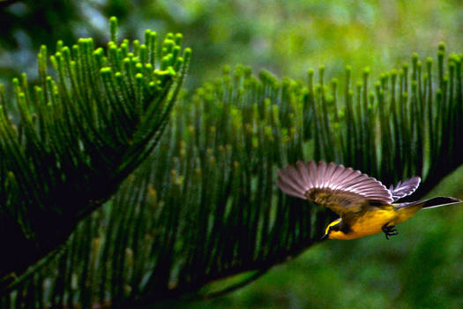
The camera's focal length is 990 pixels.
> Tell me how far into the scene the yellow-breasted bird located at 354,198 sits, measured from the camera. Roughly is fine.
92 cm
